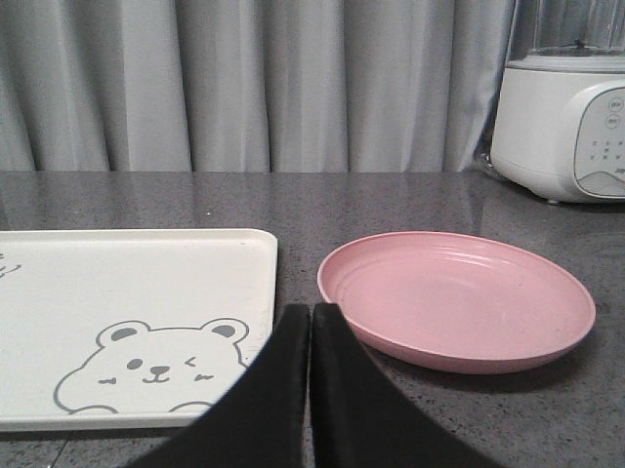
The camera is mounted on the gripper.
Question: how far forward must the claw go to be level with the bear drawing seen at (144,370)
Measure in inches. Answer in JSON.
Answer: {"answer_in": 5.9}

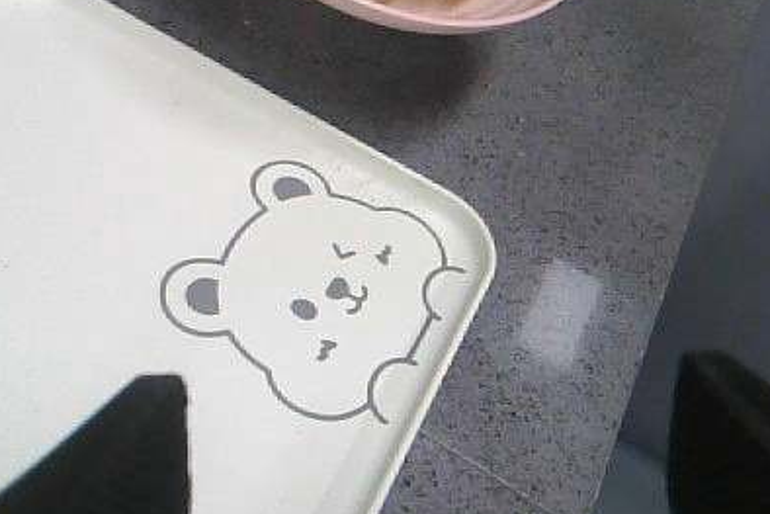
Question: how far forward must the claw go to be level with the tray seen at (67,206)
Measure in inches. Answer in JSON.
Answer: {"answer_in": 9.4}

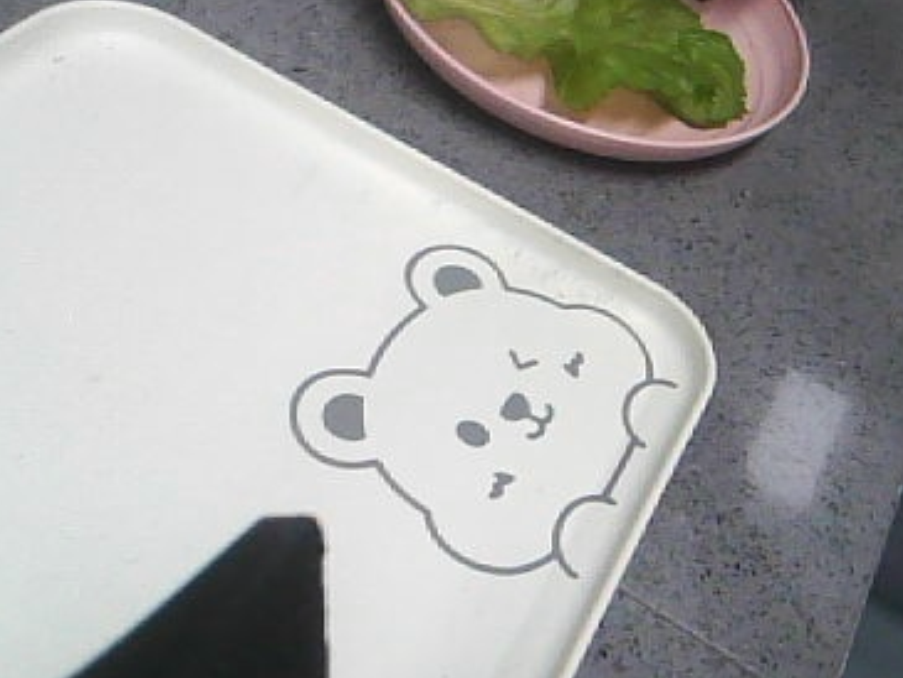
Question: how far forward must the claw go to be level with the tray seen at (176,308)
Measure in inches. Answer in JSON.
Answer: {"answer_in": 9.7}

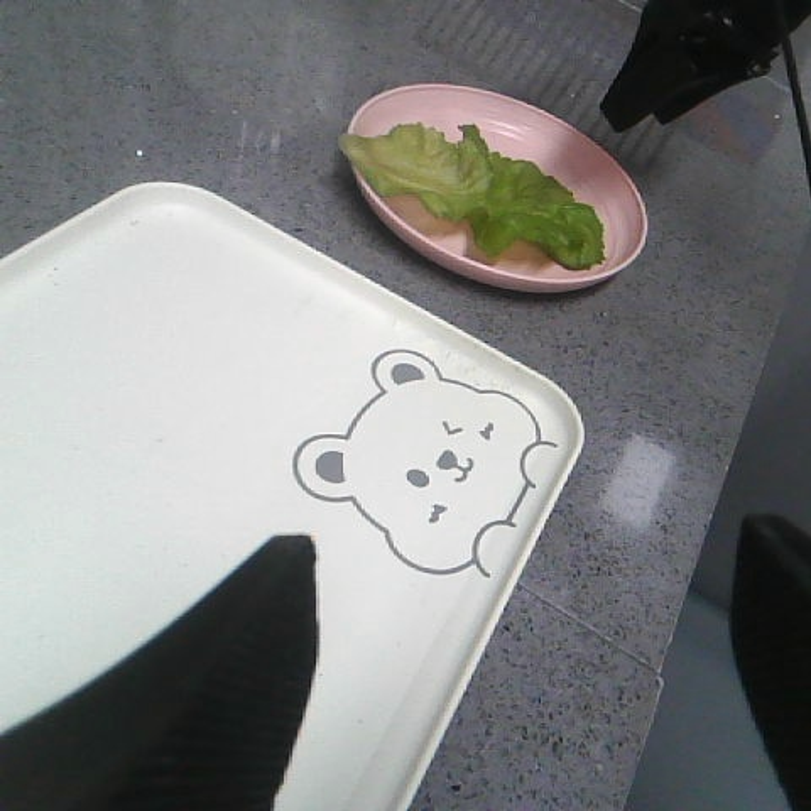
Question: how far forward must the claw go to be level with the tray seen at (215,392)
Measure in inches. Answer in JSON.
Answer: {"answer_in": 9.7}

